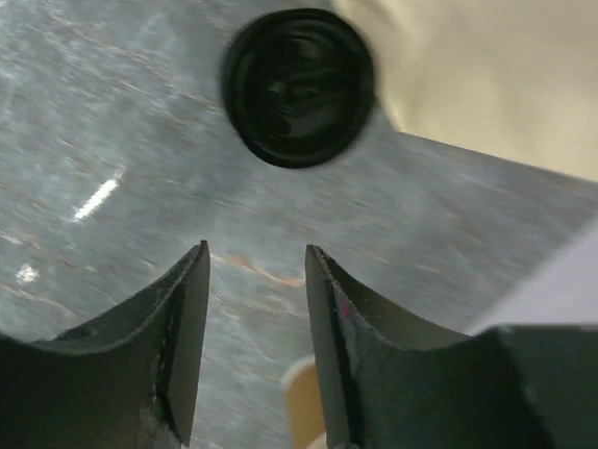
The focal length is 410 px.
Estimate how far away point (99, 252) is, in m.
0.301
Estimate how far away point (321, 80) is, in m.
0.246
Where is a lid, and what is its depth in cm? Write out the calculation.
Position in the image: (298, 68)
Endpoints: (297, 9), (297, 167)
Apparent size = 167 - 9 = 158 px
Actual size ≈ 8.8 cm
Depth = focal length · actual size / apparent size = 410 · 8.8 / 158 = 22.8 cm
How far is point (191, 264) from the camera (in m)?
0.124
